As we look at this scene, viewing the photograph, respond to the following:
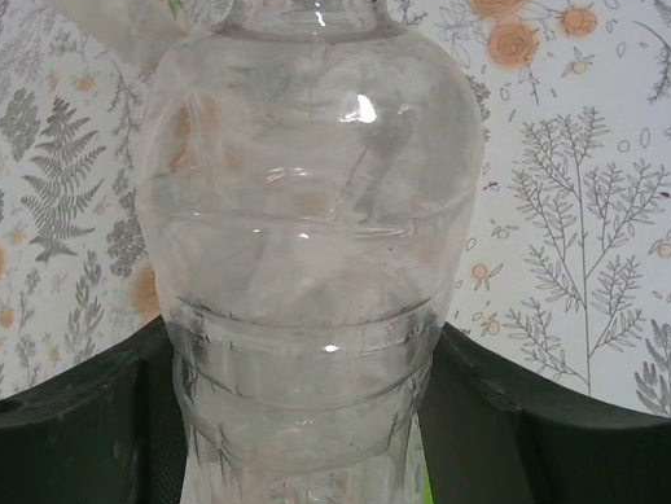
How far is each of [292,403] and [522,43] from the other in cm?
31.5

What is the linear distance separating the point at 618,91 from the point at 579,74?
0.078 ft

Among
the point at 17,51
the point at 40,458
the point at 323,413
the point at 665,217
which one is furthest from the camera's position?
the point at 17,51

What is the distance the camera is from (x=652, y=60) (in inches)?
11.87

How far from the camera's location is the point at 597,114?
1.005ft

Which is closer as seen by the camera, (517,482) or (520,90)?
(517,482)

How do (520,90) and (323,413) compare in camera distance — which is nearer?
(323,413)

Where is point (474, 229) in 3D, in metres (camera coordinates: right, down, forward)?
(0.085, -0.014, 0.318)

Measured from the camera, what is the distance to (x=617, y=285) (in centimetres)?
29.0

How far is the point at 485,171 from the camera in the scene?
322 mm

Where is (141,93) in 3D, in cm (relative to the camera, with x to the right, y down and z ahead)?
(-16.7, -13.6, 42.4)

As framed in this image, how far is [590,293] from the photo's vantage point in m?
0.293

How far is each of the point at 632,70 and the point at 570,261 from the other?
0.117 m

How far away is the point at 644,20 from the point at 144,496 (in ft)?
1.159

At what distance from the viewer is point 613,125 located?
0.303 metres

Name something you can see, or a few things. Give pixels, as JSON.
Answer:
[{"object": "clear bottle", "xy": [305, 197]}]

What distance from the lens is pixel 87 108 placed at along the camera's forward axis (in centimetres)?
44.2

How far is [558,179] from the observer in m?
0.307
